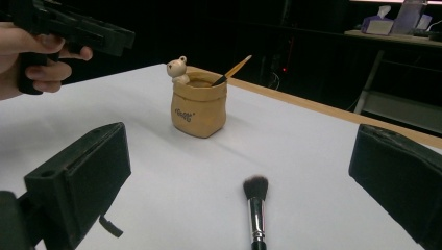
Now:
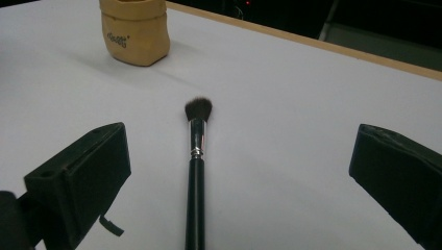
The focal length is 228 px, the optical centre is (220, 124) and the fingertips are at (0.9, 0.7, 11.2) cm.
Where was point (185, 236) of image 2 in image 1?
out of view
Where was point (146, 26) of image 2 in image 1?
[210, 106]
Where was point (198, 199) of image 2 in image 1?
out of view
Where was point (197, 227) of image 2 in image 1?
out of view
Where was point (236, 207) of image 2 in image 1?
out of view
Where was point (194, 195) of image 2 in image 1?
out of view
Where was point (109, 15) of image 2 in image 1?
[181, 95]
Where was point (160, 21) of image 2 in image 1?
[221, 101]
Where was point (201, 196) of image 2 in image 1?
out of view
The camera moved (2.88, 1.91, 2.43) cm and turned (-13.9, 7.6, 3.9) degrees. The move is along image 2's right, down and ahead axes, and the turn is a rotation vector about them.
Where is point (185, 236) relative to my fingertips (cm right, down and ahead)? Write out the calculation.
Same point in image 1: out of view, so can't triangulate
Estimated depth ≈ 14.1 cm
Right of the camera = (x − centre x) × depth ÷ focal length = (185 − 220) × 14.1 ÷ 228 = -2.2 cm
Down from the camera = (y − centre y) × depth ÷ focal length = (236 − 124) × 14.1 ÷ 228 = 6.9 cm
Offset = (right, down, depth) − fingertips = (-2.2, 6.9, 14.1) − (0.9, 0.7, 11.2) = (-3.1, 6.2, 2.9) cm
Would closing now pinch that exact spot? no
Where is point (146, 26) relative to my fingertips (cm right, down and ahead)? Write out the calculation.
Same point in image 1: (210, 106)
Lens distortion: small
With the camera's turn undone = (210, 106) rotated by (13.9, -7.6, -3.9) degrees = (175, 49)
Shift in x = 175 − 146 = 29 px
Pixels from centre = 175 − 220 = -45 px
Depth = (focal length × move right − pixels from centre × move ahead) ÷ shift = (228 × 2.88 − (-45) × 2.43) ÷ 29 = (656.64 − (-109.35)) ÷ 29 = 765.99 ÷ 29 = 26.4 cm
Right of the camera ≈ -8.6 cm
Down from the camera ≈ -11.5 cm
Offset = (right, down, depth) − fingertips = (-8.6, -11.5, 26.4) − (0.9, 0.7, 11.2) = (-9.5, -12.2, 15.2) cm
Would closing now pinch that exact spot? no
